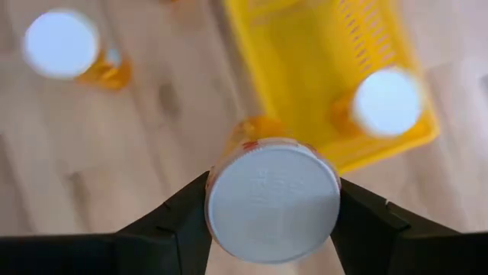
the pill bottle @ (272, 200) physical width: 5 cm
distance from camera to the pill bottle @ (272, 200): 8 cm
